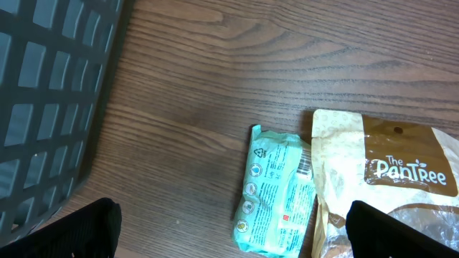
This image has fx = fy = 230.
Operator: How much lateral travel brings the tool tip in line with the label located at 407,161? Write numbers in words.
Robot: Right: one hundred fifty-one millimetres.
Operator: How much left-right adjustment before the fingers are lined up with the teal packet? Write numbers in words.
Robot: Right: forty-four millimetres.
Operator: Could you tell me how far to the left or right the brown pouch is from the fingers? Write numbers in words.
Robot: Right: one hundred thirty-four millimetres.
